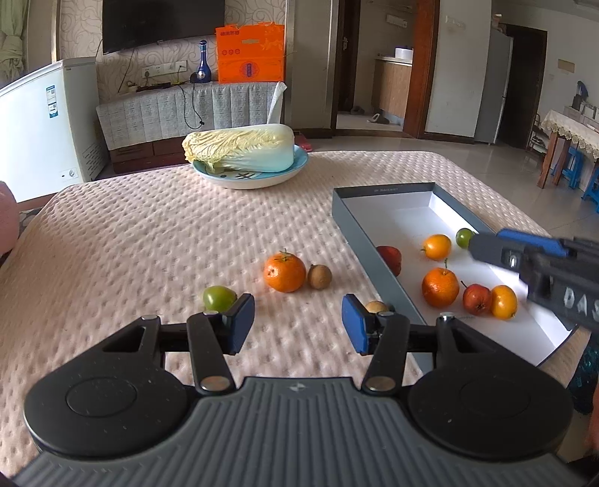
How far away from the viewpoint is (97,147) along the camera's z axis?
1482mm

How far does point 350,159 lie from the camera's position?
558 millimetres

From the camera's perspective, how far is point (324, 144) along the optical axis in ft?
6.97

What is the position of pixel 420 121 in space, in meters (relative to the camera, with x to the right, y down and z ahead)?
(1.199, -1.115, 2.401)

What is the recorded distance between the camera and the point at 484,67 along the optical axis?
2134 mm

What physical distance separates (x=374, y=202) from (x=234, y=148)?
235mm

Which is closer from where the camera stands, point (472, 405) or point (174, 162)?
point (472, 405)

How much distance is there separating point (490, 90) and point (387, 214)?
328.1 cm

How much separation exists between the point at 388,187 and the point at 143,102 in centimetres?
163.3

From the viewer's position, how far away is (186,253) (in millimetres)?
305

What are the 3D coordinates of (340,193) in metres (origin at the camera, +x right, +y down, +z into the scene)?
(0.054, -0.055, 0.361)

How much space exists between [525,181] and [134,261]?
2978 millimetres

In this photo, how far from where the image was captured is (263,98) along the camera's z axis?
1.56 meters

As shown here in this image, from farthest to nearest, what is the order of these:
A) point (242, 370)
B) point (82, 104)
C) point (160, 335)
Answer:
point (82, 104), point (242, 370), point (160, 335)

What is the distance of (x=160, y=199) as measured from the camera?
40.4 centimetres

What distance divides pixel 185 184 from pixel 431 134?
2.75m

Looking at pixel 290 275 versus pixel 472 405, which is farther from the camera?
pixel 290 275

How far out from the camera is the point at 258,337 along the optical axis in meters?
0.22

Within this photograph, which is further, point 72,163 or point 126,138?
point 126,138

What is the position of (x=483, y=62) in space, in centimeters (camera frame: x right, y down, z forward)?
(199.1, -185.8, 209.3)

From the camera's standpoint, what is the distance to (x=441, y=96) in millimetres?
2277

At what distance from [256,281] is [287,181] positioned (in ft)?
0.76

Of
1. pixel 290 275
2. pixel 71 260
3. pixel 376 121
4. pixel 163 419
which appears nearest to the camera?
pixel 163 419
